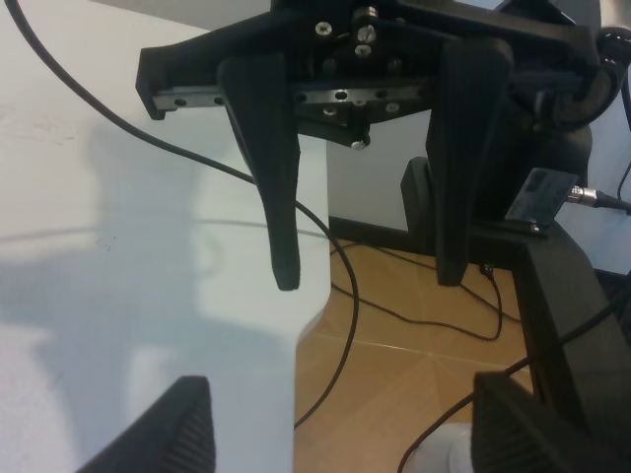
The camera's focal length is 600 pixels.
Tell me the distance from the camera to point x=91, y=432. (Unit: mm)
Answer: around 296 millimeters
which is deeper point x=312, y=309 or point x=368, y=423
Answer: point x=368, y=423
how far between point x=368, y=423 and point x=91, y=432
(Unit: mm)
Answer: around 1130 millimeters
At what distance from the camera does point x=239, y=101 appear, in mm?
Answer: around 167 millimeters
